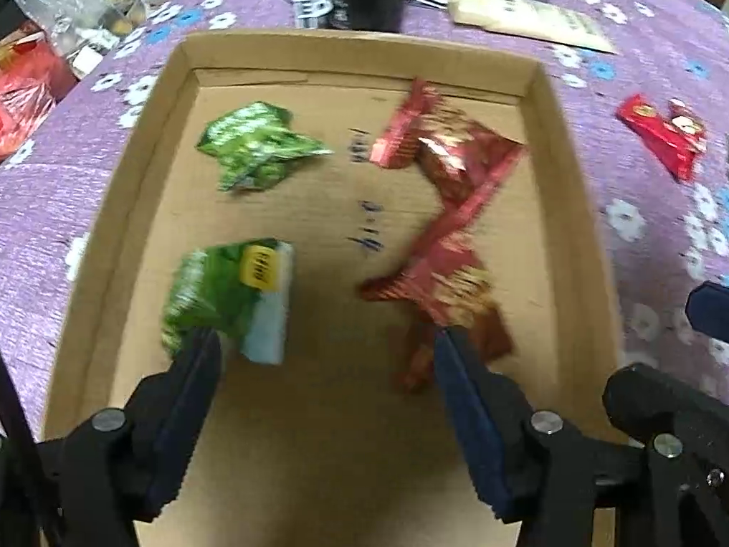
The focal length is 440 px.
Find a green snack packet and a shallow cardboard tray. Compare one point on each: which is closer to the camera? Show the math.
Green snack packet: at (252, 142), depth ≈ 19.4 cm
Shallow cardboard tray: at (328, 534), depth ≈ 13.7 cm
Compare the depths: 13.7 < 19.4
Answer: shallow cardboard tray
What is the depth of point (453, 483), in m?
0.15
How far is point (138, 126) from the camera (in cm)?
19.9
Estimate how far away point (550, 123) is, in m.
0.20
